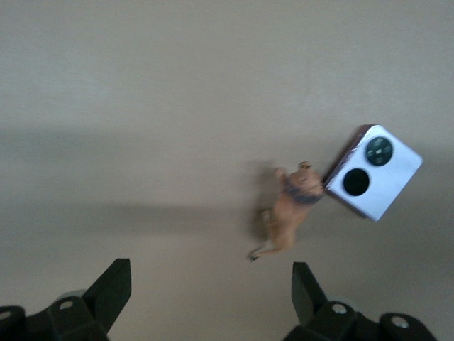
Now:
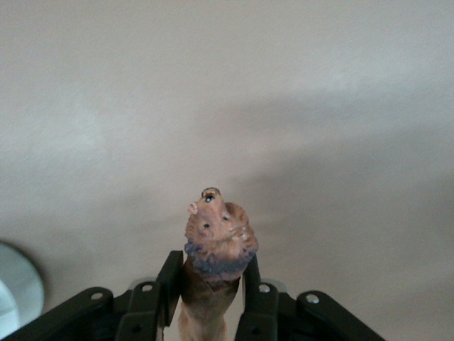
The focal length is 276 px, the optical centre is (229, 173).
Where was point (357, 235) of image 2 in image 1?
[110, 142]
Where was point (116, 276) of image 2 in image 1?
out of view
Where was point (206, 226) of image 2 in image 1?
moved
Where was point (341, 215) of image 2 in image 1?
[94, 116]
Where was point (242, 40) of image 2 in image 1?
out of view
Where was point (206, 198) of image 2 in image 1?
moved
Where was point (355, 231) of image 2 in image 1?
[108, 137]
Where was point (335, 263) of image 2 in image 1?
[84, 166]
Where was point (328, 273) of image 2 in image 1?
[76, 175]
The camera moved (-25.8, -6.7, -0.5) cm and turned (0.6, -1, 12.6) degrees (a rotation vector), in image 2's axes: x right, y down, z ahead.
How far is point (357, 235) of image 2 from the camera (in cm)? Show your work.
Match in image 1: (110, 142)
Lens distortion: small
With the camera's turn undone = (110, 142) rotated by (-0.6, 1, -12.6) degrees = (112, 171)
Shift in x = 112 − 357 = -245 px
Pixels from centre = 112 − 229 = -117 px
Depth = (focal length × move right − pixels from centre × move ahead) ÷ shift = (276 × (-25.8) − (-117) × (-0.5)) ÷ (-245) = (-7120.8 − 58.5) ÷ (-245) = -7179.3 ÷ (-245) = 29.3 cm
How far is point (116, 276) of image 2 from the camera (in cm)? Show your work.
Match in image 1: out of view, so can't triangulate
Estimated depth ≈ 27.7 cm
